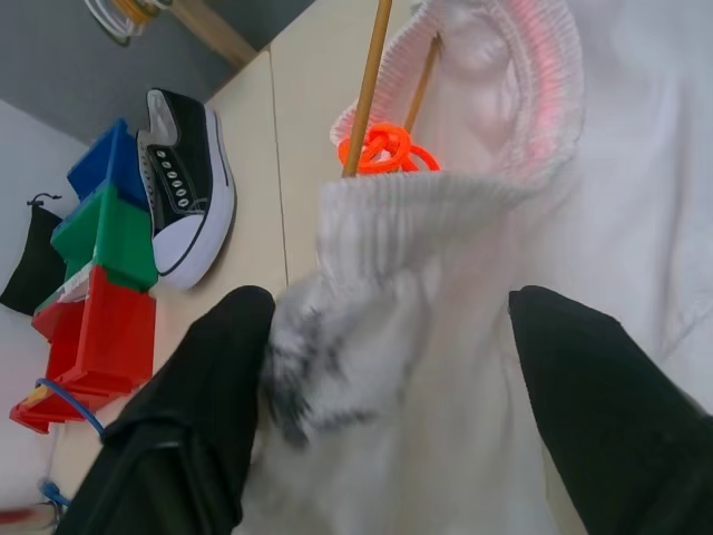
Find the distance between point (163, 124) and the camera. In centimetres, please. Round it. Point (163, 124) sits about 51 centimetres away.
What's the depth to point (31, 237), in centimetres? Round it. Approximately 58 centimetres.
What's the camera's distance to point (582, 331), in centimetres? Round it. The camera is 8 centimetres from point (582, 331).
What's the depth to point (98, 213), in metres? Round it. 0.53 metres, roughly.
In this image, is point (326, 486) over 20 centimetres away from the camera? no
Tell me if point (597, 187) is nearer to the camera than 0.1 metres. no
